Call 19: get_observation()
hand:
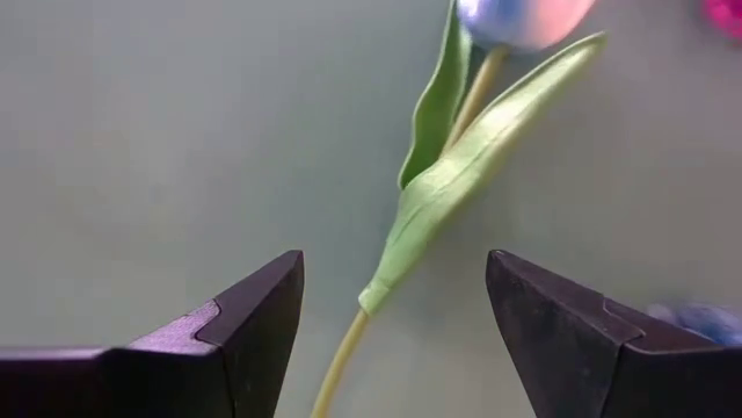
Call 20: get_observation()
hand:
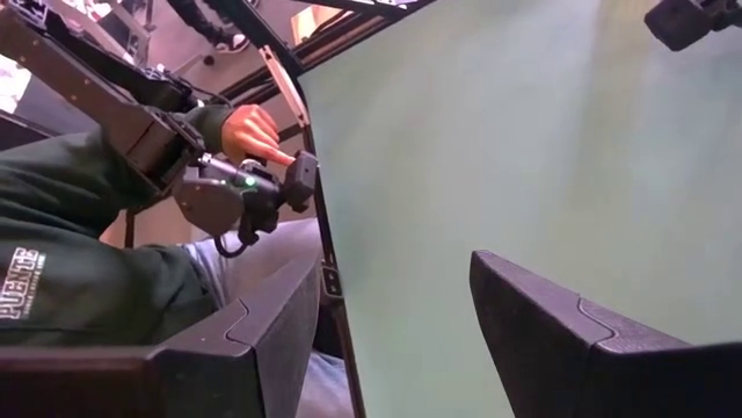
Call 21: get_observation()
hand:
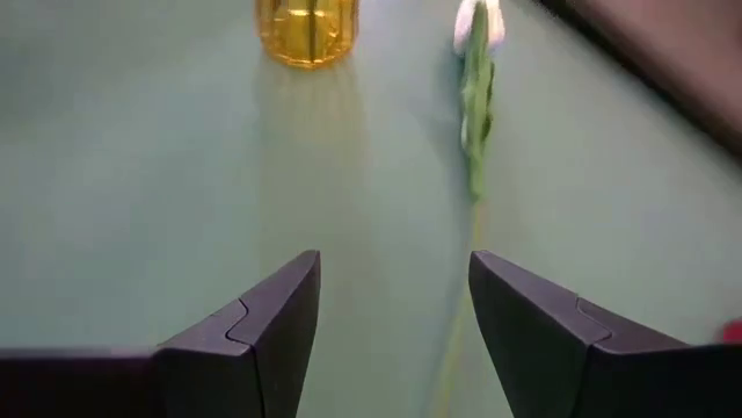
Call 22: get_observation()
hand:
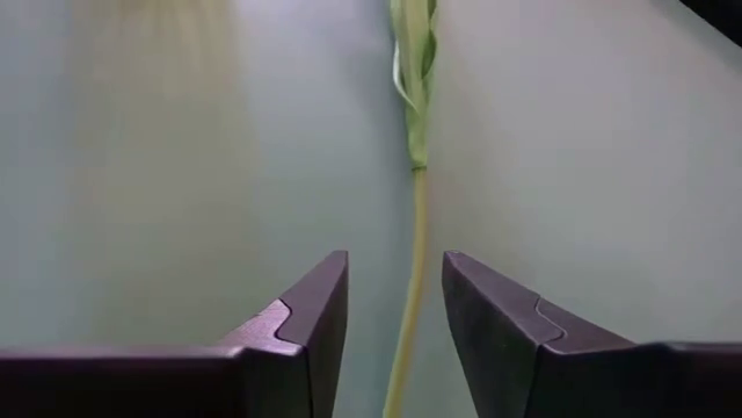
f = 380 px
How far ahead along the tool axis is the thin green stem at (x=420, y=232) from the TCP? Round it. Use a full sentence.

In the pointing direction, the distance still to close between the jaws and the thin green stem at (x=420, y=232) is 3 cm.

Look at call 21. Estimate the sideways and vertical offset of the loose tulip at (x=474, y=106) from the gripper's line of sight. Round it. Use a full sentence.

Getting the TCP in line with the loose tulip at (x=474, y=106) takes 6 cm right and 3 cm up.

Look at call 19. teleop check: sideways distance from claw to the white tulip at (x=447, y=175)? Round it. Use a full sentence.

To be in line with the white tulip at (x=447, y=175), the fingertips should slide 1 cm right.

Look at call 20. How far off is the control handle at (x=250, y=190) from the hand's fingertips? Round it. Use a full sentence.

From the fingertips, the distance to the control handle at (x=250, y=190) comes to 33 cm.

